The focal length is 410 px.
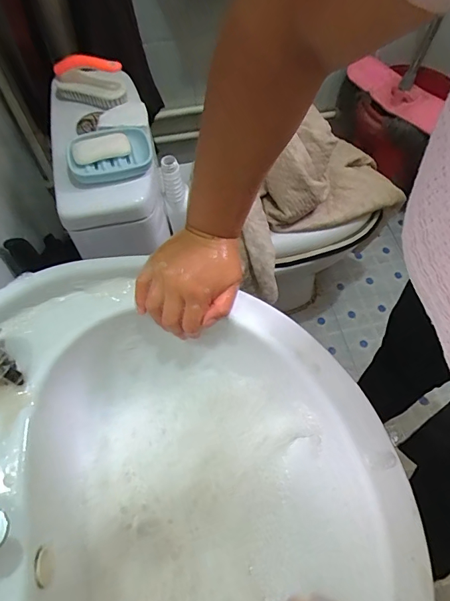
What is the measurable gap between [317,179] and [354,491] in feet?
2.06

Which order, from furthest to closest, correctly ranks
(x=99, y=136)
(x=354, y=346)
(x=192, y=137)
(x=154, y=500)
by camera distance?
(x=192, y=137)
(x=354, y=346)
(x=99, y=136)
(x=154, y=500)

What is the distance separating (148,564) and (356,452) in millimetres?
252

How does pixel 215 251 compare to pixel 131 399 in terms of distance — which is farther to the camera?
pixel 131 399

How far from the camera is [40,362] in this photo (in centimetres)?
42.2

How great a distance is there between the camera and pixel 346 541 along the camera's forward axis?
1.269 feet

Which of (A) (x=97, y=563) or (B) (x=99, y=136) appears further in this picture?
(B) (x=99, y=136)

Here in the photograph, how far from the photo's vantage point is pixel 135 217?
0.65 metres

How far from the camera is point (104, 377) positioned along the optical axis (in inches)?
18.73

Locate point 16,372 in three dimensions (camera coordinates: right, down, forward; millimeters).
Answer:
(-204, 71, 404)

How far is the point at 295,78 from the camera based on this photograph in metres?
0.29

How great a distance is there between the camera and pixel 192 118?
1.34m

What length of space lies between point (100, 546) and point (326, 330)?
0.97 meters

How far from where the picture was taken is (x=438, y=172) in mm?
223

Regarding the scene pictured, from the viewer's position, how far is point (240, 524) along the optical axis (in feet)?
1.47

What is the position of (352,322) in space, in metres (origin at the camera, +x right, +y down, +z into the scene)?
(0.396, 0.067, 1.285)

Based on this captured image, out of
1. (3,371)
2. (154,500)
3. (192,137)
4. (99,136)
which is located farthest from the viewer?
(192,137)

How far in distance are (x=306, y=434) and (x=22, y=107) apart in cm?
82.7

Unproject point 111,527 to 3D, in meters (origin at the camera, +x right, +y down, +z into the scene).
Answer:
(-0.124, 0.247, 0.450)

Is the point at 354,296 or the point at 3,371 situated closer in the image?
the point at 3,371

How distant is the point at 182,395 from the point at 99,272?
0.567 ft

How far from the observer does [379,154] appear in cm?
124.9

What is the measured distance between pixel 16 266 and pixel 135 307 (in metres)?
0.35
